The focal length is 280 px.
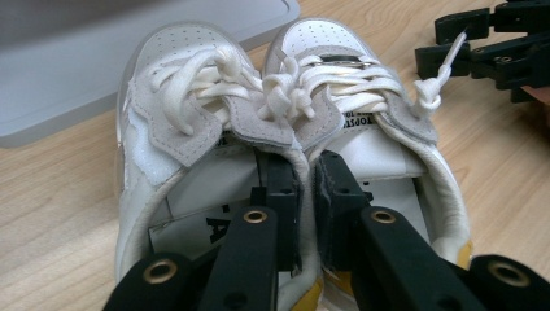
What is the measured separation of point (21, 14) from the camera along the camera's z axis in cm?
20.0

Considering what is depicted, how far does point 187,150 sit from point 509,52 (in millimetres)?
213

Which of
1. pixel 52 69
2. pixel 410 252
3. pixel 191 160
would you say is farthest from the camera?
pixel 52 69

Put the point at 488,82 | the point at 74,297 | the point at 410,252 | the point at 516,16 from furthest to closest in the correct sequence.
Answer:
the point at 488,82, the point at 516,16, the point at 74,297, the point at 410,252

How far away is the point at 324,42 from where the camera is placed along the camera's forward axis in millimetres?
141

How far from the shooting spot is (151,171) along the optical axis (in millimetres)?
82

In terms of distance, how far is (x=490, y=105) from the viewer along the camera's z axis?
0.778ft

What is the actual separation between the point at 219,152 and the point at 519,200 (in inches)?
8.68

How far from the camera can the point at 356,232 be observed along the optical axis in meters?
0.073

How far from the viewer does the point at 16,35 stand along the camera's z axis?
192 millimetres

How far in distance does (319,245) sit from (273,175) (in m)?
0.025

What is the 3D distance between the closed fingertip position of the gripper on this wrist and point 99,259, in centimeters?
11.7

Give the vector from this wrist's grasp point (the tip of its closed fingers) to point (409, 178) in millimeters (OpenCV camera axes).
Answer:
(45, 2, 2)

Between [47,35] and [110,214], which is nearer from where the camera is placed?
[110,214]

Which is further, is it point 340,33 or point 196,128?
point 340,33

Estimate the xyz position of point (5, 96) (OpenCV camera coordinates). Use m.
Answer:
(-0.164, -0.036, 0.171)

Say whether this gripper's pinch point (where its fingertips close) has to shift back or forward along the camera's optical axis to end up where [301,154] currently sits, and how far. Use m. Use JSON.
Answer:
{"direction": "back", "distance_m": 0.023}

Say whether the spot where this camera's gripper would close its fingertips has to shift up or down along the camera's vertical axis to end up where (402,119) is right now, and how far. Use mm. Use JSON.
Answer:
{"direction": "up", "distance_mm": 20}

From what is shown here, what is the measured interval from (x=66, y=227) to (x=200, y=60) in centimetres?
12.9

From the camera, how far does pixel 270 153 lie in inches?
3.76

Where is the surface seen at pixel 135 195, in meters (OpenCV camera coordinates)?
(-0.041, 0.012, 0.082)

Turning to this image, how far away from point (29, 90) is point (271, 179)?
185 millimetres

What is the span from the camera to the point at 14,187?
0.156 metres

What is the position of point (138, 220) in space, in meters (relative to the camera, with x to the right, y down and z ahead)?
(-0.040, 0.019, 0.081)

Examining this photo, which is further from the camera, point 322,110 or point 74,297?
point 74,297

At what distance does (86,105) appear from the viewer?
0.175 meters

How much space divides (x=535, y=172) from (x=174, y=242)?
0.259 m
